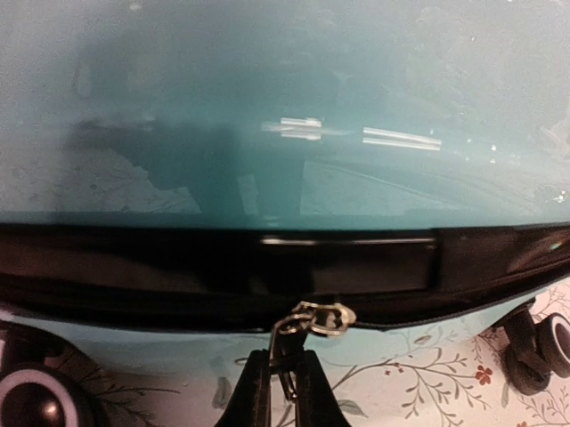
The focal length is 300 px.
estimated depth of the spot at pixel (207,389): 147 mm
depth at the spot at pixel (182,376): 148 mm
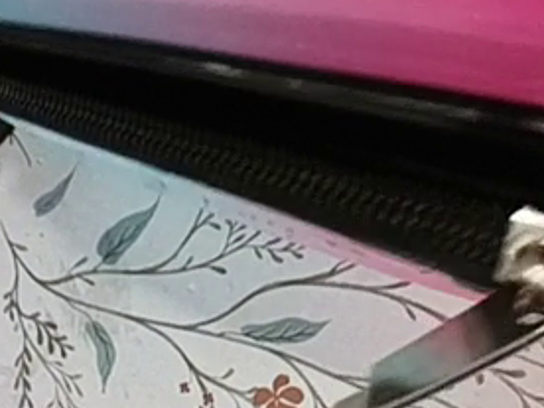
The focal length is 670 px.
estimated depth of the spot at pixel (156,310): 230 mm
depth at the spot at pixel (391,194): 78 mm
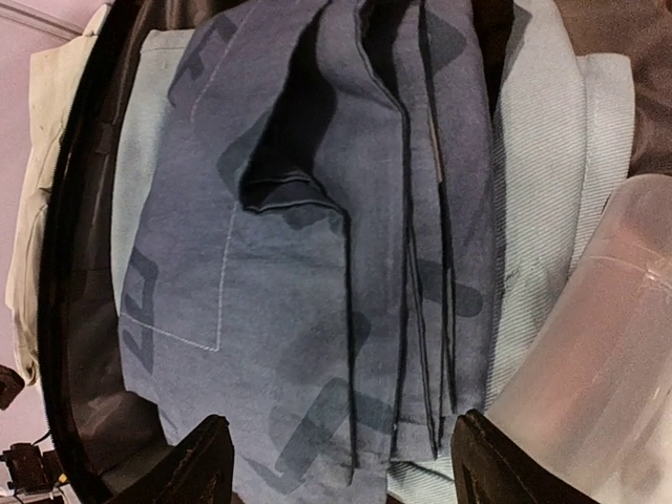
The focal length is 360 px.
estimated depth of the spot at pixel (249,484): 133 mm
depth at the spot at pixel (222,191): 132 mm
